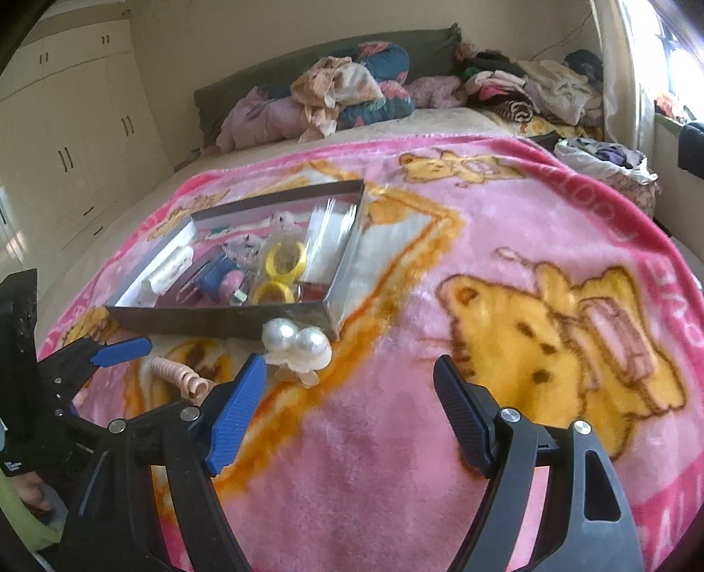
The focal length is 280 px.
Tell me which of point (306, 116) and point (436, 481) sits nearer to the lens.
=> Point (436, 481).
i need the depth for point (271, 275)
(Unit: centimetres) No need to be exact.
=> Around 21 centimeters.
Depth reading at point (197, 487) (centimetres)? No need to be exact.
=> Around 4 centimeters.
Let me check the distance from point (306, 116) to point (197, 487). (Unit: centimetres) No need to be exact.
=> Around 124 centimeters.
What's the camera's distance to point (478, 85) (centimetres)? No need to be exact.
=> Around 108 centimeters.
